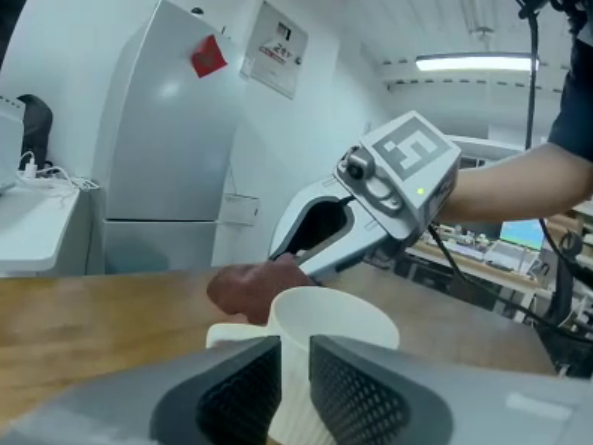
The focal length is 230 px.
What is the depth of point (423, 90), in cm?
239.5
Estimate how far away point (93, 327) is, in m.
0.181
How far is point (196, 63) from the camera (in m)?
0.724
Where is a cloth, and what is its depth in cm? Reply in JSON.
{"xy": [250, 283], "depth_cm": 16.7}
